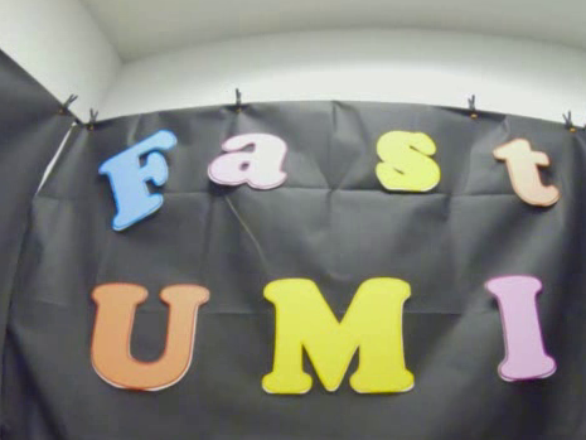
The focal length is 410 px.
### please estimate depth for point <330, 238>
About 106.3 cm.

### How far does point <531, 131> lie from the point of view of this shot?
About 124.9 cm.

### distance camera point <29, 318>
About 90.2 cm.

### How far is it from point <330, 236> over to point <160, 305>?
About 48.6 cm.

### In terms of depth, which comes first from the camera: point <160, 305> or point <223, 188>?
Point <160, 305>.

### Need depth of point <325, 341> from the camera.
About 91.3 cm.

